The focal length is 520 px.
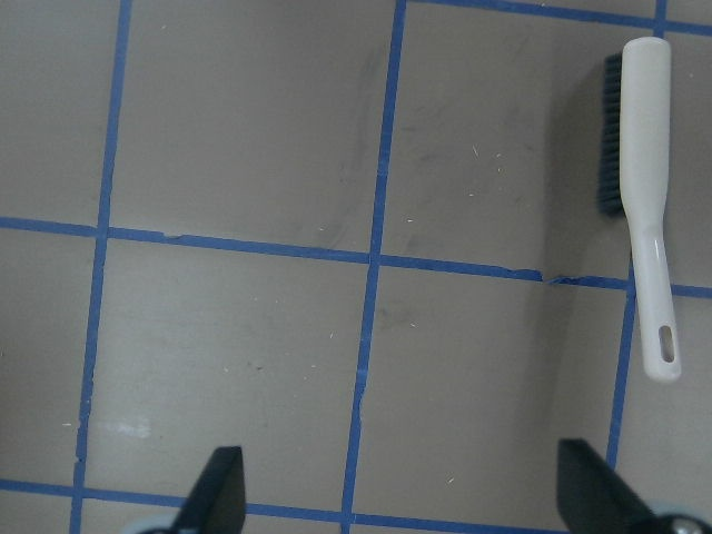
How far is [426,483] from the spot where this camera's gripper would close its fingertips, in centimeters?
34.5

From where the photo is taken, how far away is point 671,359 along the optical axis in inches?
15.32

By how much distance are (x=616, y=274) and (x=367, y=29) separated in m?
0.314

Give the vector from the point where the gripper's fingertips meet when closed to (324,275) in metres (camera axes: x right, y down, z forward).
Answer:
(-0.042, -0.052, 0.303)

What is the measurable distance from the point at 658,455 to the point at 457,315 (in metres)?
0.229

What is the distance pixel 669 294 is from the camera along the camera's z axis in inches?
15.72

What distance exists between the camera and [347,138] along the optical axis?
1.508ft

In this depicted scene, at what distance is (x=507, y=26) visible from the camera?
458 millimetres

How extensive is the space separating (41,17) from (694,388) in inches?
26.59

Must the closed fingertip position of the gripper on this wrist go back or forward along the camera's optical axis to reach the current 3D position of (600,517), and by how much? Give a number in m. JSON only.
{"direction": "back", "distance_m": 0.041}

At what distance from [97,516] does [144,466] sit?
0.209 ft

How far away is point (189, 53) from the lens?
0.454m

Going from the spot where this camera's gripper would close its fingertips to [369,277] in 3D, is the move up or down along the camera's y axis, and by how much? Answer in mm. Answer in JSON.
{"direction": "up", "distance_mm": 50}

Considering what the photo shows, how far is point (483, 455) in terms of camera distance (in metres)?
0.473

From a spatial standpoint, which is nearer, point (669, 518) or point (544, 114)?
point (669, 518)

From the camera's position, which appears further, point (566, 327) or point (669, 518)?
point (566, 327)

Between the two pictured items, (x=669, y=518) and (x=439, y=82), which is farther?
(x=439, y=82)

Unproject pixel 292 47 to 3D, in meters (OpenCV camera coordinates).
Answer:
(-0.058, -0.196, 0.456)

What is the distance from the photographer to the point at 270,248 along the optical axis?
18.19 inches

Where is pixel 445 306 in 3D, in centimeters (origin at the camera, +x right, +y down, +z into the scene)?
(8.0, 3.4, 46.7)

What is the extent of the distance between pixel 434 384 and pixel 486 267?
0.381 ft

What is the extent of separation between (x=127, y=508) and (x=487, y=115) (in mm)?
483

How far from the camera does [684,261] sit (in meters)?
0.469

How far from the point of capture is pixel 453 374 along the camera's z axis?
1.539ft

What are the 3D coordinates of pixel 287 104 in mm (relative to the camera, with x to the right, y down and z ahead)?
(-62, -146, 457)
